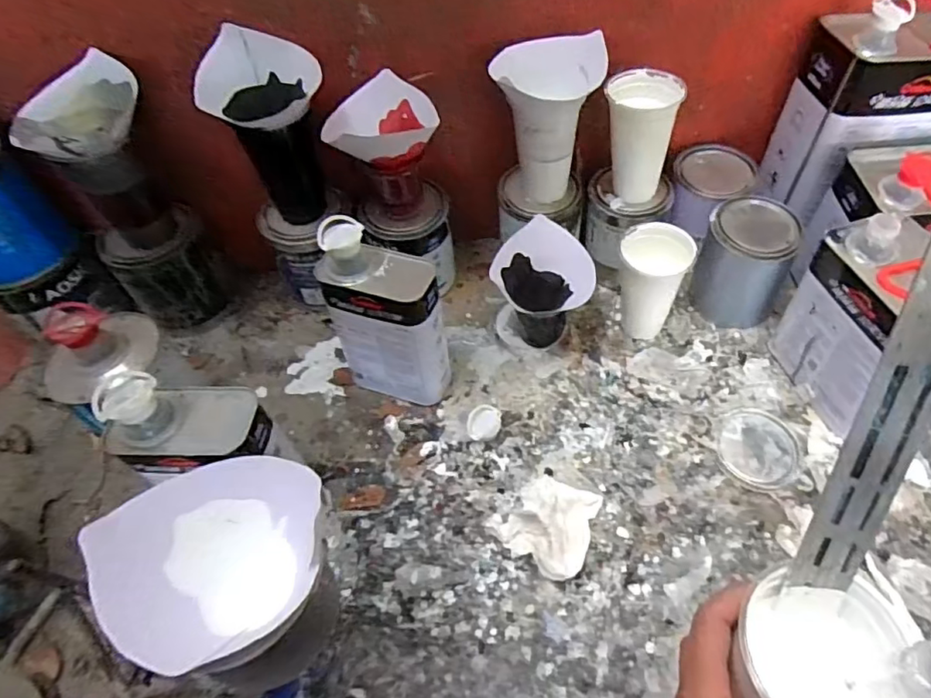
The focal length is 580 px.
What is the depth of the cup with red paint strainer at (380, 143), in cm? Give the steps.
Edge pixels: (337, 106), (421, 202)
Actual span ≈ 14.7 cm
Span in pixels = √((421 − 337)² + (202 − 106)²) = 128 px
Distance from the camera = focal length × actual span / span in pixels = 580 × 14.7 / 128 = 66.6 cm
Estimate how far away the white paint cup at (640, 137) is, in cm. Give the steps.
Edge pixels: (632, 69), (644, 204)
Actual span ≈ 16.1 cm
Span in pixels = √((644 − 632)² + (204 − 69)²) = 136 px
Distance from the camera = focal length × actual span / span in pixels = 580 × 16.1 / 136 = 68.7 cm
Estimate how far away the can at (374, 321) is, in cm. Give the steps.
Edge pixels: (355, 219), (422, 405)
Actual span ≈ 21.2 cm
Span in pixels = √((422 − 355)² + (405 − 219)²) = 198 px
Distance from the camera = focal length × actual span / span in pixels = 580 × 21.2 / 198 = 62.1 cm
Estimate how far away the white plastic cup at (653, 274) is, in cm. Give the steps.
Edge pixels: (681, 228), (628, 336)
Actual span ≈ 14.8 cm
Span in pixels = √((681 − 628)² + (336 − 228)²) = 120 px
Distance from the camera = focal length × actual span / span in pixels = 580 × 14.8 / 120 = 71.5 cm
